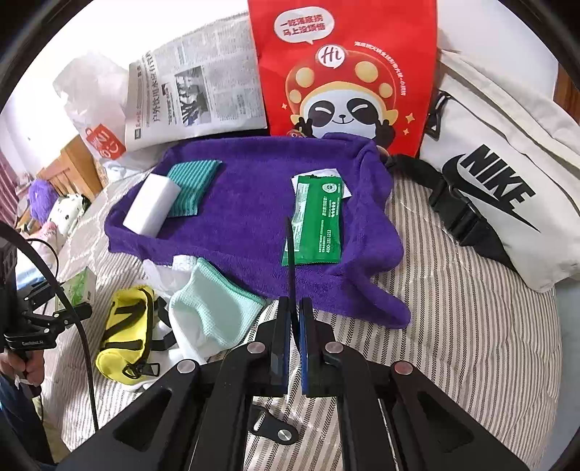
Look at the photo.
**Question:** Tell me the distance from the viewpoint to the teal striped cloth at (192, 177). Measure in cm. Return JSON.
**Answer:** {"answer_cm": 29.1}

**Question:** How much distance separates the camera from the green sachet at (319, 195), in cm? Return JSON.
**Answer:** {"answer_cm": 24.9}

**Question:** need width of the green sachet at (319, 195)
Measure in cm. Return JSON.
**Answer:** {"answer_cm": 5.0}

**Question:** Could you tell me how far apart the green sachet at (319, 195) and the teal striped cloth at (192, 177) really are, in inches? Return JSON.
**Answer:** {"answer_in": 7.4}

